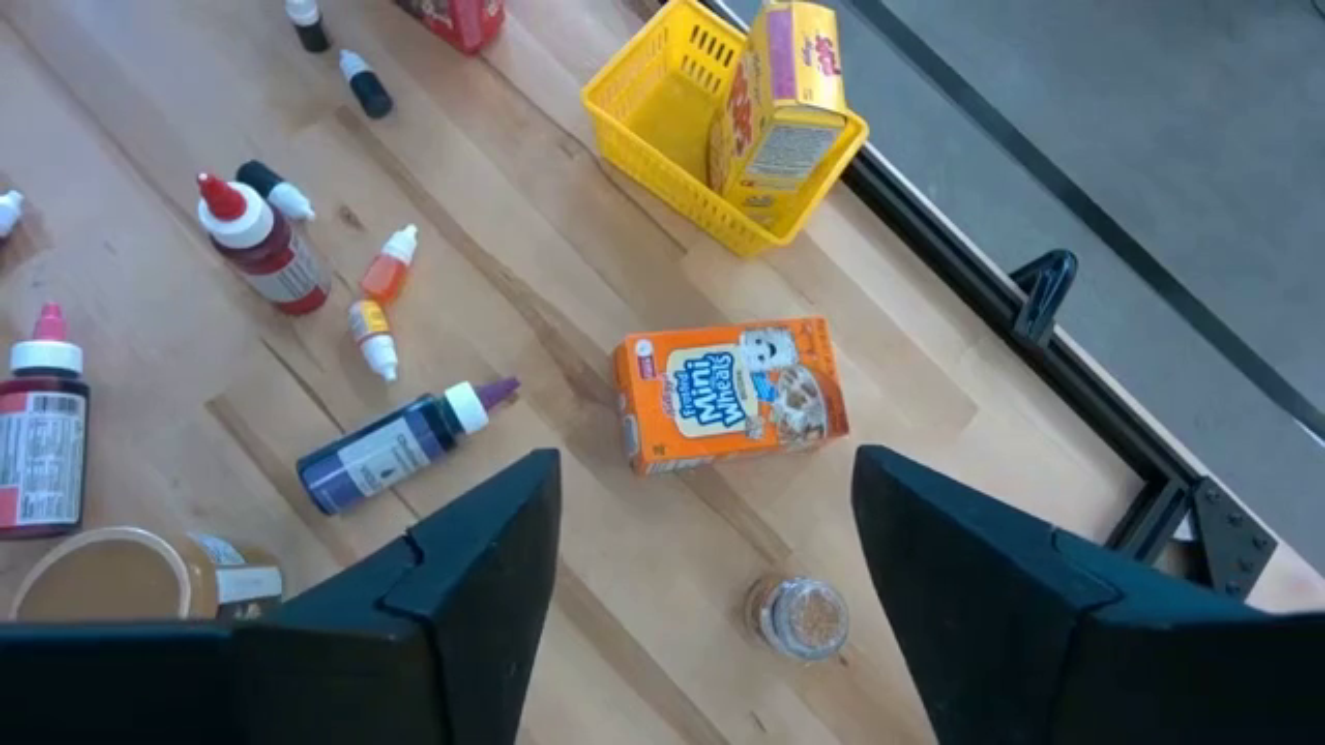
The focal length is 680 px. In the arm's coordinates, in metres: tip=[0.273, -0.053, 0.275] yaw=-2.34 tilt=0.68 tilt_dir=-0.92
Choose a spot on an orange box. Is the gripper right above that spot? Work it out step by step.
Orange box: pixel (729, 390)
Spot straight below the gripper: (620, 551)
Error right in the image ≈ 0.057 m
Error up in the image ≈ 0.085 m
Image right, in the arm's axes = (cos(yaw), sin(yaw)) = (cos(-2.34), sin(-2.34)) = (-0.696, -0.718)
Image up, in the arm's axes = (-sin(yaw), cos(yaw)) = (0.718, -0.696)
Move = error right × image right + error up × image up = 0.057 × (-0.696, -0.718) + 0.085 × (0.718, -0.696) = (0.021, -0.100) m
Goal = tip + move = (0.273, -0.053) + (0.021, -0.100) = (0.294, -0.153) m
Distance to move = √(0.021² + (-0.100)²) = 0.102 m
Lined up (within 0.02 m)? 0.102 ≥ 0.02, so no
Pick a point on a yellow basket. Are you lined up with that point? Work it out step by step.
Yellow basket: pixel (655, 96)
Spot straight below the gripper: (620, 551)
Error right in the image ≈ 0.018 m
Error up in the image ≈ 0.304 m
Image right, in the arm's axes = (cos(yaw), sin(yaw)) = (cos(-2.34), sin(-2.34)) = (-0.696, -0.718)
Image up, in the arm's axes = (-sin(yaw), cos(yaw)) = (0.718, -0.696)
Move = error right × image right + error up × image up = 0.018 × (-0.696, -0.718) + 0.304 × (0.718, -0.696) = (0.206, -0.225) m
Goal = tip + move = (0.273, -0.053) + (0.206, -0.225) = (0.479, -0.278) m
Distance to move = √(0.206² + (-0.225)²) = 0.305 m
Lined up (within 0.02 m)? 0.305 ≥ 0.02, so no
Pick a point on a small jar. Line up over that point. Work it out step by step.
Small jar: pixel (793, 603)
Spot straight below the gripper: (620, 551)
Error right in the image ≈ 0.084 m
Error up in the image ≈ -0.027 m
Image right, in the arm's axes = (cos(yaw), sin(yaw)) = (cos(-2.34), sin(-2.34)) = (-0.696, -0.718)
Image up, in the arm's axes = (-sin(yaw), cos(yaw)) = (0.718, -0.696)
Move = error right × image right + error up × image up = 0.084 × (-0.696, -0.718) + (-0.027) × (0.718, -0.696) = (-0.078, -0.042) m
Goal = tip + move = (0.273, -0.053) + (-0.078, -0.042) = (0.195, -0.095) m
Distance to move = √((-0.078)² + (-0.042)²) = 0.089 m
Lined up to begin with (within 0.02 m)? 0.089 ≥ 0.02, so no
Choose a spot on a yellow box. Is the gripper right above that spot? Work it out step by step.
Yellow box: pixel (779, 123)
Spot straight below the gripper: (620, 551)
Error right in the image ≈ 0.070 m
Error up in the image ≈ 0.205 m
Image right, in the arm's axes = (cos(yaw), sin(yaw)) = (cos(-2.34), sin(-2.34)) = (-0.696, -0.718)
Image up, in the arm's axes = (-sin(yaw), cos(yaw)) = (0.718, -0.696)
Move = error right × image right + error up × image up = 0.070 × (-0.696, -0.718) + 0.205 × (0.718, -0.696) = (0.098, -0.193) m
Goal = tip + move = (0.273, -0.053) + (0.098, -0.193) = (0.371, -0.246) m
Distance to move = √(0.098² + (-0.193)²) = 0.216 m
Lined up (within 0.02 m)? 0.216 ≥ 0.02, so no
